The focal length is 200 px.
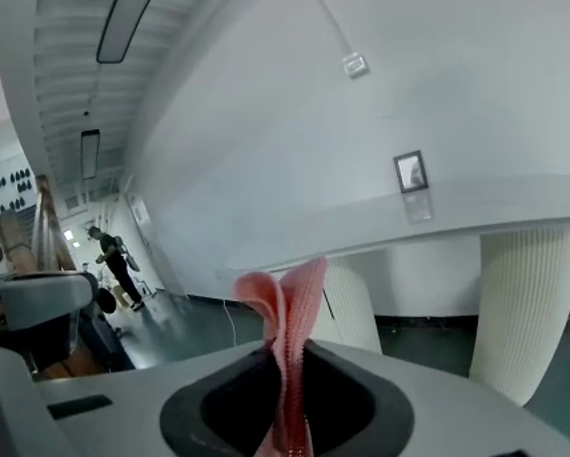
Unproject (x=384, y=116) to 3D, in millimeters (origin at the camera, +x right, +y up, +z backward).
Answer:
(411, 474, -730)

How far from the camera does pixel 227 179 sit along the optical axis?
139.7 centimetres

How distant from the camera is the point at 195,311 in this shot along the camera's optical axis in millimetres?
2232

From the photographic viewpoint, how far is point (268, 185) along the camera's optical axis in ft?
3.945

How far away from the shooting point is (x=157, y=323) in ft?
7.516

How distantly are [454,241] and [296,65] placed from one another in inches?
43.76

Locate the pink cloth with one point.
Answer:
(288, 339)

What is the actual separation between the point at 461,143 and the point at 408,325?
95.8cm

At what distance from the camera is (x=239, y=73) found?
3.451 ft

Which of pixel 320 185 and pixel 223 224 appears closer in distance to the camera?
pixel 320 185

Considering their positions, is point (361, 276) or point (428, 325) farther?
point (428, 325)

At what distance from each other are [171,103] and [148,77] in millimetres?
607

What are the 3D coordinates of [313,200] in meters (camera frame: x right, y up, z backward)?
(0.153, 0.150, -1.057)

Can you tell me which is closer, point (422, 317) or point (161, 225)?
point (422, 317)

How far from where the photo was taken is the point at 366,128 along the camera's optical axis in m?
0.788

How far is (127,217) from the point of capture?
343.9cm

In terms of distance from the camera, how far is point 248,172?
126.1 cm

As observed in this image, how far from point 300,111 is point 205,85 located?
0.830m
